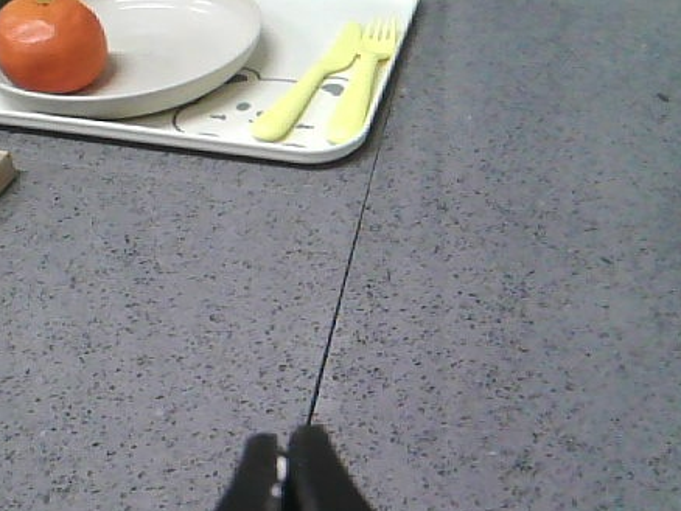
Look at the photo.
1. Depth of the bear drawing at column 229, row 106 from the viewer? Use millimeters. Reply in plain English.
The bear drawing at column 229, row 106 is at a depth of 498 millimeters.
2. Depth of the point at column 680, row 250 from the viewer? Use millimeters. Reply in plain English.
The point at column 680, row 250 is at a depth of 396 millimeters.
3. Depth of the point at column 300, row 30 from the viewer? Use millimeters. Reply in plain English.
The point at column 300, row 30 is at a depth of 584 millimeters.
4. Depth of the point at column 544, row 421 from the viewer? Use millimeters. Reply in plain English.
The point at column 544, row 421 is at a depth of 314 millimeters.
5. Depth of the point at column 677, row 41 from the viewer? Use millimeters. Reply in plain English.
The point at column 677, row 41 is at a depth of 572 millimeters.
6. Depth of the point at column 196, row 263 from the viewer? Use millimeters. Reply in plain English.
The point at column 196, row 263 is at a depth of 385 millimeters.
